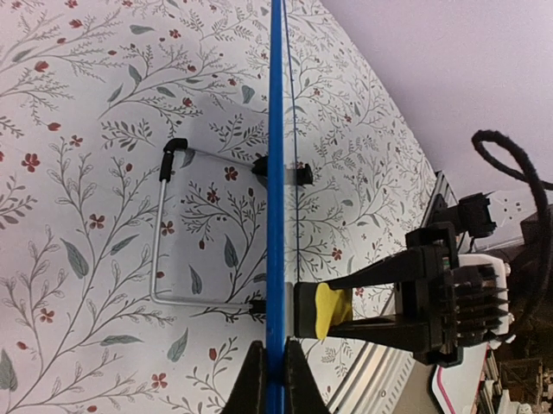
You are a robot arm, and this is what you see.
Q: how much further is the surface at (x=395, y=47) than the surface at (x=348, y=360) from the cam
A rough figure will do. Write numbers in words.
A: Thirty centimetres
Q: Could you figure out which of the surface at (x=384, y=349) and the surface at (x=79, y=213) is farther away?
A: The surface at (x=384, y=349)
Q: What depth would a depth sensor at the camera report for the surface at (x=90, y=310)? A rough figure will do. Write numbers in words.
A: Nineteen centimetres
Q: Given the surface at (x=409, y=153) and the surface at (x=327, y=277), return the one closer to the camera.
A: The surface at (x=327, y=277)
